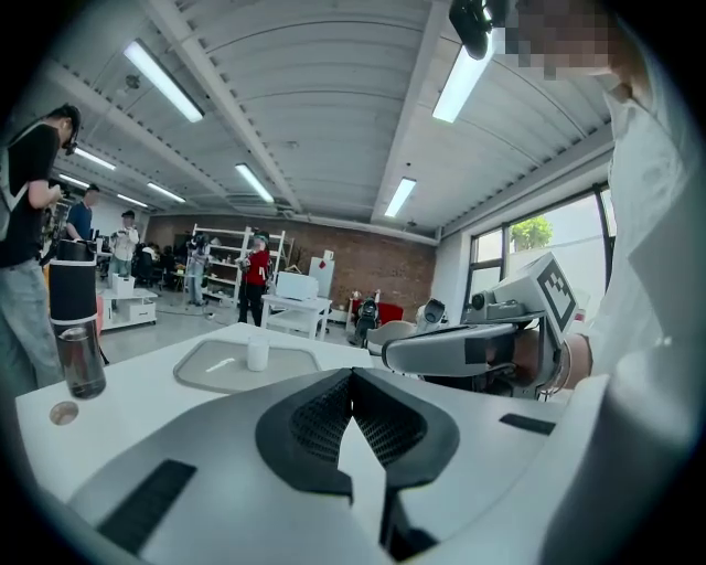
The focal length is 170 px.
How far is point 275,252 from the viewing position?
143.08 inches

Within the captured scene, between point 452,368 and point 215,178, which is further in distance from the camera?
point 215,178

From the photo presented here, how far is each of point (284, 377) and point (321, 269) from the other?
3395mm

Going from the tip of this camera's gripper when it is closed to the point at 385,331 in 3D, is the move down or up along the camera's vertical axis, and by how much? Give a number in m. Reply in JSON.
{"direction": "down", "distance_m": 0.391}

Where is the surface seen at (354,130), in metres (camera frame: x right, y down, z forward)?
(0.033, -1.915, 1.644)

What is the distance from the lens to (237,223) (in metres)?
4.234

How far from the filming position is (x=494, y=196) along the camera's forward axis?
2.081 meters

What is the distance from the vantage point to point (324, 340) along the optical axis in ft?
9.479

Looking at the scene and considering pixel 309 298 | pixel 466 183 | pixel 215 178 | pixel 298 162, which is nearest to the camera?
pixel 309 298

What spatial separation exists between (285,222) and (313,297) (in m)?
3.402

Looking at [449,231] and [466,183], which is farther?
[449,231]

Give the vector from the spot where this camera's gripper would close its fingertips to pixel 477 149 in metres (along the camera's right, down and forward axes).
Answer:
(1.518, -1.703, 1.305)

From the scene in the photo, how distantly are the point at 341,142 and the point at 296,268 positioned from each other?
2.705m

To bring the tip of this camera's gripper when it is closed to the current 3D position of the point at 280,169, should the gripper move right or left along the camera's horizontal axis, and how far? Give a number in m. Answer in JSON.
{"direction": "left", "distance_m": 1.318}

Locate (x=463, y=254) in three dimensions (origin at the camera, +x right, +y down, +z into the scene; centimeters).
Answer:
(239.4, -64.5, 316.2)

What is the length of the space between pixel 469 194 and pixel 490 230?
89.7 cm

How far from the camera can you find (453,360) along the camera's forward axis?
0.324 ft

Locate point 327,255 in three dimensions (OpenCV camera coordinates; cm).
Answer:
(-57.0, -66.1, 374.7)

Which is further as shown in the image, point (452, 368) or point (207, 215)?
point (207, 215)

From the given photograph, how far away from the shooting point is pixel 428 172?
6.961 ft

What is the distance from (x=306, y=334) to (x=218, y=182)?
13.313 ft

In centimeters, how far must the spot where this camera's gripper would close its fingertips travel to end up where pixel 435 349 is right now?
5.1

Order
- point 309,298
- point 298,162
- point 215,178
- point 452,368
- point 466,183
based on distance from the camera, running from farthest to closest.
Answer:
point 215,178
point 298,162
point 466,183
point 309,298
point 452,368

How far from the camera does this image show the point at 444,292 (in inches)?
141.64

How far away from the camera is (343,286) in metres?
4.292

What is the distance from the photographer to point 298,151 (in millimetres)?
2111

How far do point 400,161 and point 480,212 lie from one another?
175.8cm
